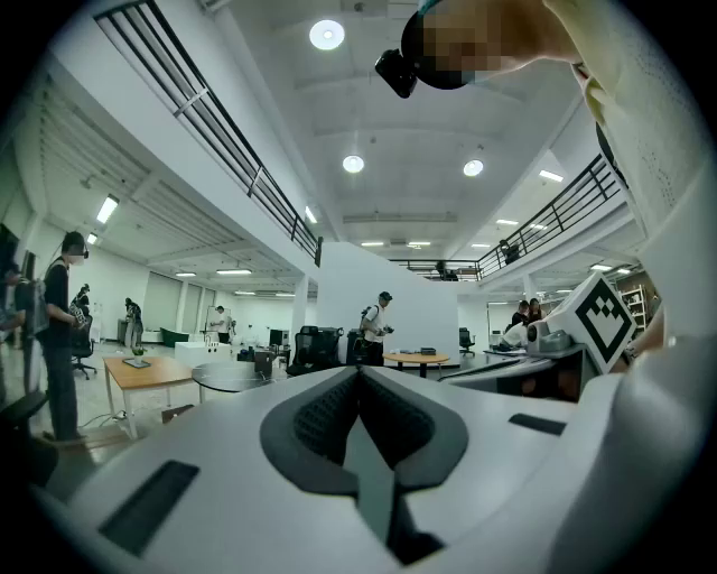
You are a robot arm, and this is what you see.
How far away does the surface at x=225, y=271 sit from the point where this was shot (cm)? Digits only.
379
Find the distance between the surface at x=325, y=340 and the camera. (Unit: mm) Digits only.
3079
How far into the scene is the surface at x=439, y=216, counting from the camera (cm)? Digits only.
682
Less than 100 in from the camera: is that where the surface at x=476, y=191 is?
No
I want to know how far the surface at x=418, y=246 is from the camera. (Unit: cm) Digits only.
898
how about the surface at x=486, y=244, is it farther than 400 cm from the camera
Yes
